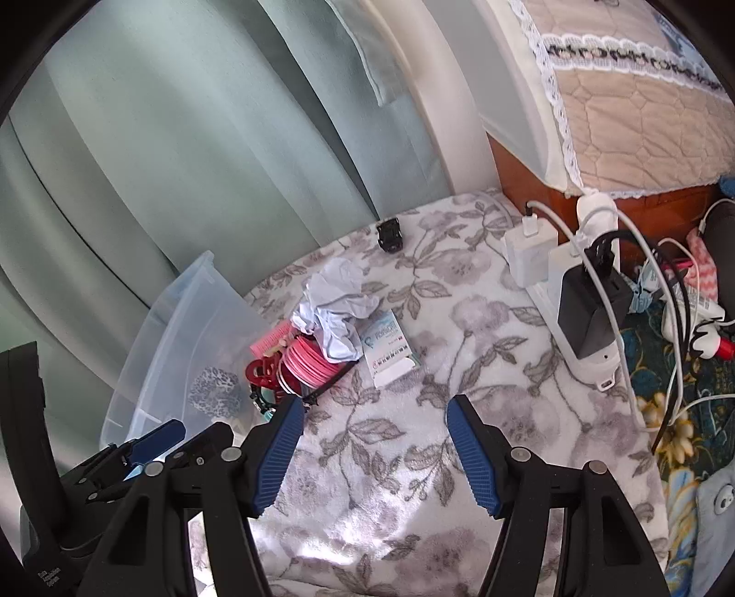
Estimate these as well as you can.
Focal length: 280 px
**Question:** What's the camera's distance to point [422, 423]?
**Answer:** It's roughly 23.6 centimetres from the lens.

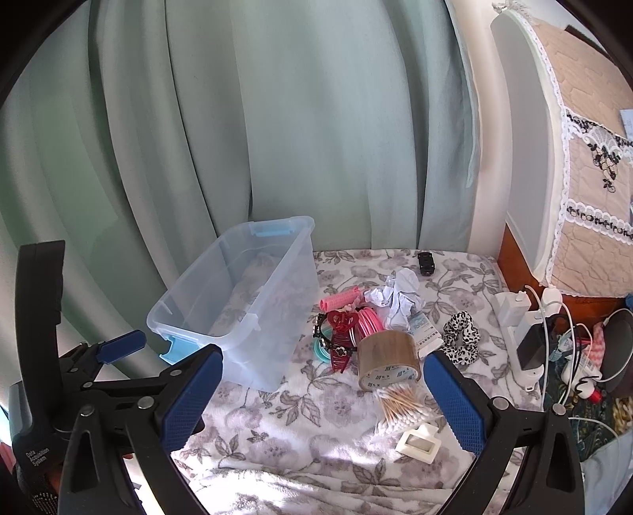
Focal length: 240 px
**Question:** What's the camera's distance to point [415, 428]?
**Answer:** It's roughly 24.5 centimetres from the lens.

